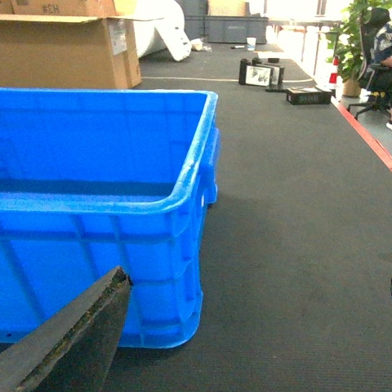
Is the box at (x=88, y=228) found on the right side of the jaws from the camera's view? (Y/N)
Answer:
N.
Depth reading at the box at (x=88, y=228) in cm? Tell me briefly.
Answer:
The camera is 23.4 cm from the box at (x=88, y=228).
